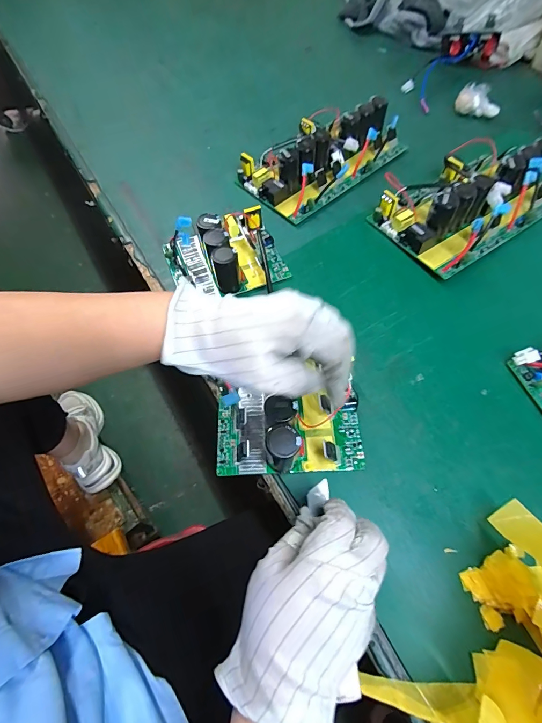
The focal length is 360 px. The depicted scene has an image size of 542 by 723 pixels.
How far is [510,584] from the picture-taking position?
0.270m

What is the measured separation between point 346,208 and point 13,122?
2485 millimetres

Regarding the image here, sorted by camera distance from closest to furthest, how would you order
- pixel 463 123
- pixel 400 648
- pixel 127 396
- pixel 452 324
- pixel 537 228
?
pixel 400 648 < pixel 452 324 < pixel 537 228 < pixel 463 123 < pixel 127 396

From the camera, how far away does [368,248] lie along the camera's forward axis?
0.468 meters

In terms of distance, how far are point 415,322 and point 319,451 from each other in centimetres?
19.3

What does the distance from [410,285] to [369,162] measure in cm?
23.1

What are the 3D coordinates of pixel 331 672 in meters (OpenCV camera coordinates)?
(0.037, 0.188, 0.217)

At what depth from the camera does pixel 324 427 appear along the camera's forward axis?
13.71 inches

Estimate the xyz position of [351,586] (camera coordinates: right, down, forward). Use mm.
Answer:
(50, 141, 225)

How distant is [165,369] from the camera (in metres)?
1.220

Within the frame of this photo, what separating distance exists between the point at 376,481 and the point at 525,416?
165 millimetres

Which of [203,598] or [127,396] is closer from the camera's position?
[203,598]

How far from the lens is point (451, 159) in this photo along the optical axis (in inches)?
19.53

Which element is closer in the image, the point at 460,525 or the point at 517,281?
the point at 460,525

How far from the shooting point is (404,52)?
29.26 inches

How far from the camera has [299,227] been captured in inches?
19.48

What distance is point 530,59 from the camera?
67.0 cm

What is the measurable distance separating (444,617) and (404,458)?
0.123 metres

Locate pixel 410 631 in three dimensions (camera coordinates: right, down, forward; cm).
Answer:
(10.7, 20.6, 27.4)

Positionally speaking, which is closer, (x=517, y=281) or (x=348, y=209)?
(x=517, y=281)

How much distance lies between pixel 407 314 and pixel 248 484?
76.9 cm

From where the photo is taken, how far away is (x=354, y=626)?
0.224m

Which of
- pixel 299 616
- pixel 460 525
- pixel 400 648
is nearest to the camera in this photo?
pixel 299 616
